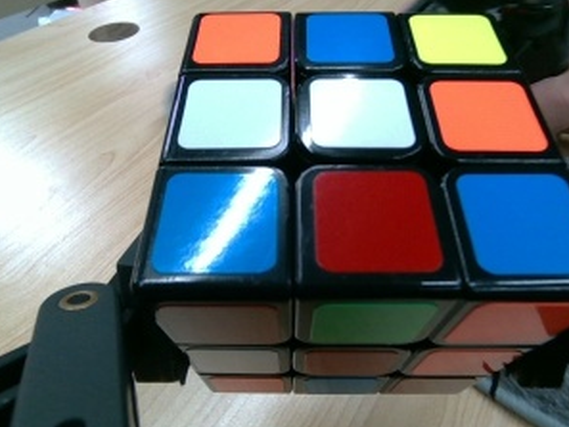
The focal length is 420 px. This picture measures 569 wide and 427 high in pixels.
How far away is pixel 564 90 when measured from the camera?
0.18 metres

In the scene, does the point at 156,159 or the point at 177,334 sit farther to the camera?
the point at 156,159

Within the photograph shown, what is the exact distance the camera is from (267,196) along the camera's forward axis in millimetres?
66

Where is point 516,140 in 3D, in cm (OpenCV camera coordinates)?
(4.0, -1.3, 7.1)

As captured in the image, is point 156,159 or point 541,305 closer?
point 541,305

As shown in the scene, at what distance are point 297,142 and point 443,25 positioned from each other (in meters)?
0.04

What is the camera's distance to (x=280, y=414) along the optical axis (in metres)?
0.15

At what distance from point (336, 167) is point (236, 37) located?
38 millimetres

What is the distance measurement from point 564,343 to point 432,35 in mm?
65

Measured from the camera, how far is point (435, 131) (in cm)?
7.2

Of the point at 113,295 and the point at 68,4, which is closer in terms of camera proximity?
the point at 113,295

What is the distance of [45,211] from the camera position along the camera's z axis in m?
0.23

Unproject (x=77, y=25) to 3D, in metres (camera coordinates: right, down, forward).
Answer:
(-0.212, -0.193, 0.427)

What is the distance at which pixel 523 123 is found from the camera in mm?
73

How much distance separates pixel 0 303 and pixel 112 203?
0.07 m

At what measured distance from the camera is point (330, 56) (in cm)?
8.3

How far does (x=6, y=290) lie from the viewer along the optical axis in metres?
0.20

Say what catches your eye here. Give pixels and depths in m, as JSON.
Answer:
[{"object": "puzzle cube", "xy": [363, 165], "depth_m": 0.069}]
